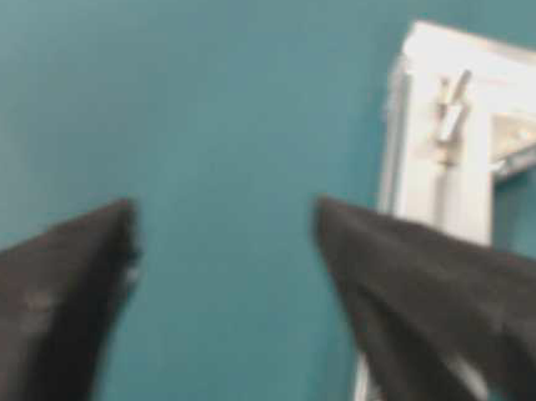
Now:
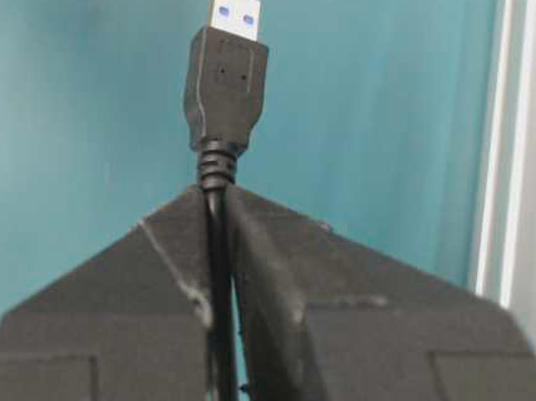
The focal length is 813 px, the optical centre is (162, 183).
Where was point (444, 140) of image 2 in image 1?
out of view
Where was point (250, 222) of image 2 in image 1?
on the gripper
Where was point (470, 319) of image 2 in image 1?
on the gripper
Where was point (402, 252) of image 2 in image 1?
out of view
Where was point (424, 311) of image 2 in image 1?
on the gripper
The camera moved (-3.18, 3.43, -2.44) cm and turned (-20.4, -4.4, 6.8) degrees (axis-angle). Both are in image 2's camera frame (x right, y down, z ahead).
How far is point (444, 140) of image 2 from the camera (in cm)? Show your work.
In image 1: out of view, so can't triangulate
Depth ≈ 25.3 cm
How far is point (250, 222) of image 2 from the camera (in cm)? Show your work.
In image 1: it moves with the camera, so can't triangulate
Depth ≈ 12.0 cm
